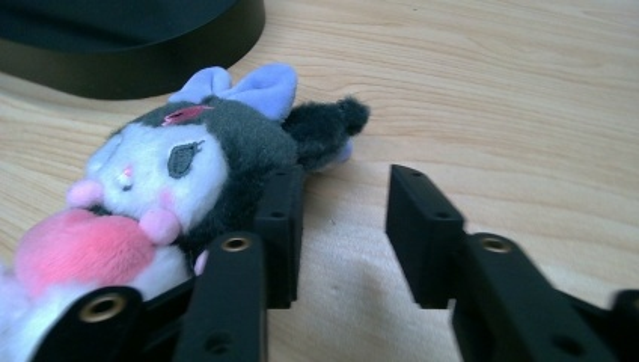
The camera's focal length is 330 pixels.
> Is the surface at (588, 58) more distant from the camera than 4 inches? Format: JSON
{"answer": true}
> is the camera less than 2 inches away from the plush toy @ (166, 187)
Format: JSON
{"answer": false}
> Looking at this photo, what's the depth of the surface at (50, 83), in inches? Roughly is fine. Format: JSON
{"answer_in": 7}
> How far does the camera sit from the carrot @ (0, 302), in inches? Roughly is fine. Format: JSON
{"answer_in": null}
